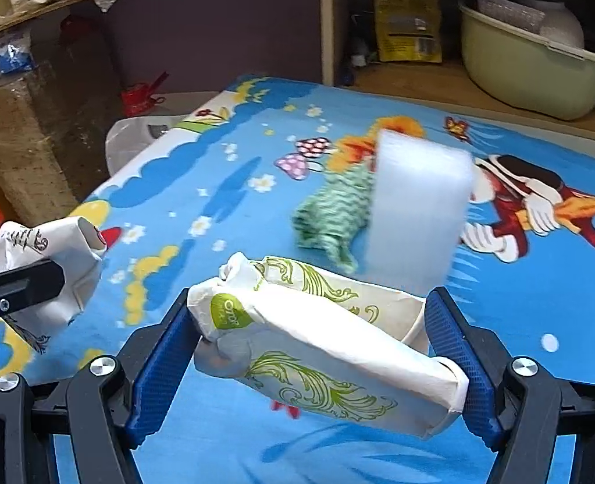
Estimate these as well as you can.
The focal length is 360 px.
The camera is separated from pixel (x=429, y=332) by 11.0 centimeters.
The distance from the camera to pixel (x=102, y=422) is 5.7 centimeters.
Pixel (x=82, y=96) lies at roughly 67.0 centimeters from the camera.
